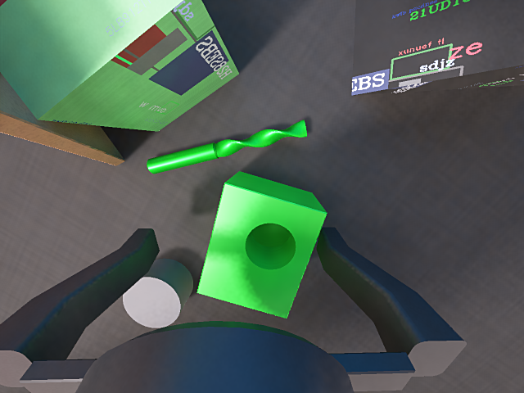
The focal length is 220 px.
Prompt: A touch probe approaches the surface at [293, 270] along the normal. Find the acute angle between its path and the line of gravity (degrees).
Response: 0

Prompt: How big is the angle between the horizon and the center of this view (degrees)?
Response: 76

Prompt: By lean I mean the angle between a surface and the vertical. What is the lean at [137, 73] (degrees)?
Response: 0

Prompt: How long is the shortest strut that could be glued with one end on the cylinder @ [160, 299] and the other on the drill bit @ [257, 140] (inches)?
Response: 2.6

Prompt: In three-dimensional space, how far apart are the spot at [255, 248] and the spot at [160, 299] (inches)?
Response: 3.1

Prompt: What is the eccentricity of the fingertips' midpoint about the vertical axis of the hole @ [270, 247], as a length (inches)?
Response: 0.8

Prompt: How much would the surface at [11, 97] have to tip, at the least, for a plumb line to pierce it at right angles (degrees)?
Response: 68

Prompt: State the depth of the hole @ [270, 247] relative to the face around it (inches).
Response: 1.0

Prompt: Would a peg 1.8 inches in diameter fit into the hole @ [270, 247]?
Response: no

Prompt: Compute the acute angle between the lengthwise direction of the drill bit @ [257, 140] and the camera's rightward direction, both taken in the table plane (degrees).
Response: 14

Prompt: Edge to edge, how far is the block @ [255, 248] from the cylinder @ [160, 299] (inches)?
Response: 1.1

